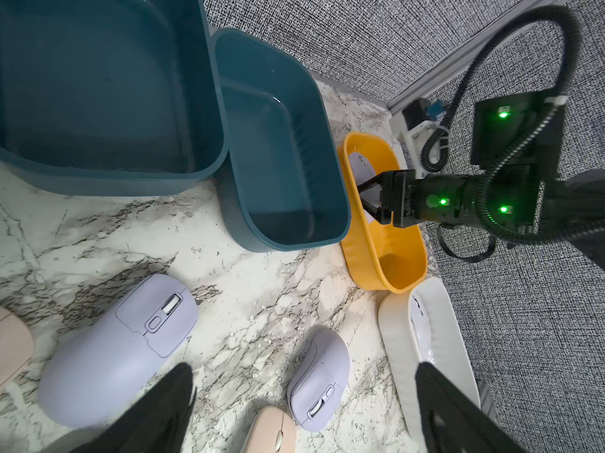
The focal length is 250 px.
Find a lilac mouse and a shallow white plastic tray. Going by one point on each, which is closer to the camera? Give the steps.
Lilac mouse: at (318, 382), depth: about 27.4 cm
Shallow white plastic tray: at (424, 305), depth: about 47.0 cm
Depths: 27.4 < 47.0
Closer: lilac mouse
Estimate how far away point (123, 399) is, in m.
0.177
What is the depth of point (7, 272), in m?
0.172
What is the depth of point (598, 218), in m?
0.186
